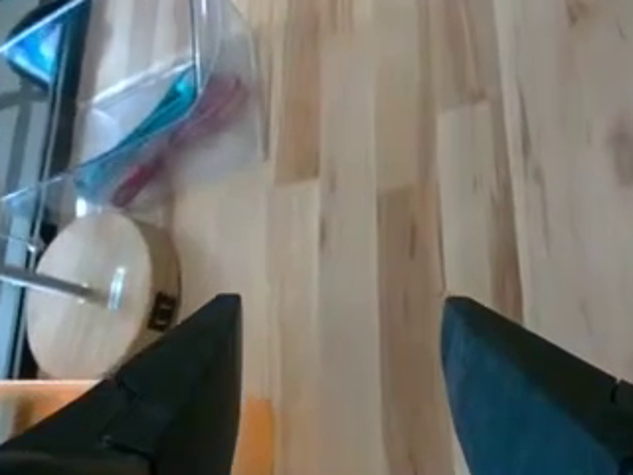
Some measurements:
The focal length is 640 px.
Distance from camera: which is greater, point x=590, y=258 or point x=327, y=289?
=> point x=327, y=289
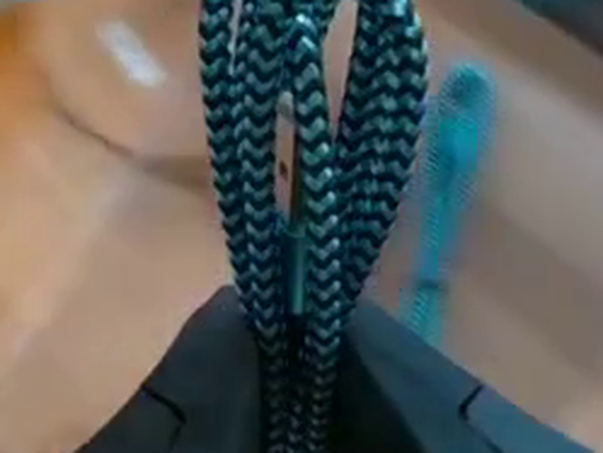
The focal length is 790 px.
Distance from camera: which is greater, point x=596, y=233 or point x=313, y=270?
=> point x=596, y=233
